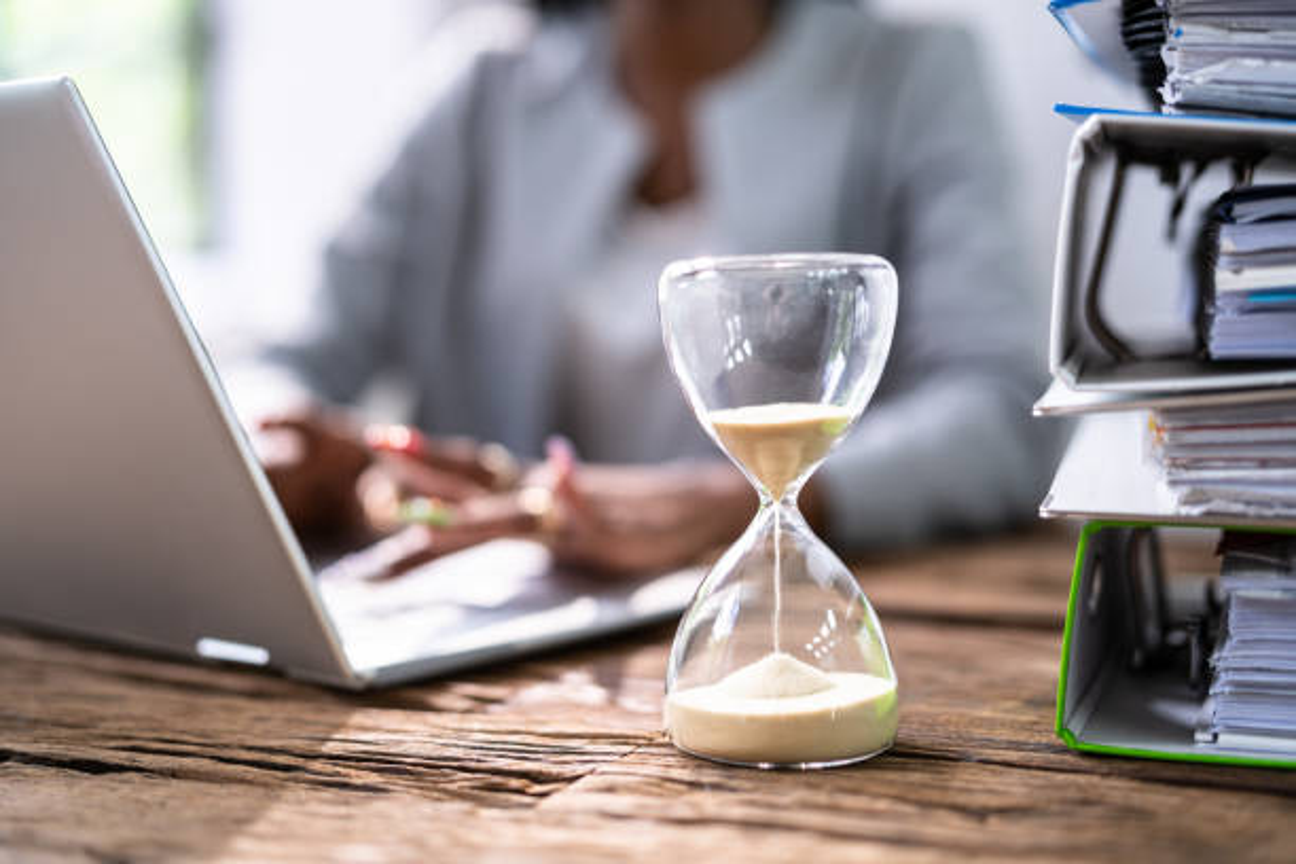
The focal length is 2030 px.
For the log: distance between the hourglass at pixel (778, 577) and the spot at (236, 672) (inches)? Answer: 8.9 in
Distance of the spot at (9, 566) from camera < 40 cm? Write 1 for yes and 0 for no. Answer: 0
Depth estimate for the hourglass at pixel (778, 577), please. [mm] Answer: 661 mm
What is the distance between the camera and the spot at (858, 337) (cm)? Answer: 64.1 cm
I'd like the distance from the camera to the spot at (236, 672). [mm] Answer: 764 mm
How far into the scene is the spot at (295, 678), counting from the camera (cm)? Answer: 75.2 cm
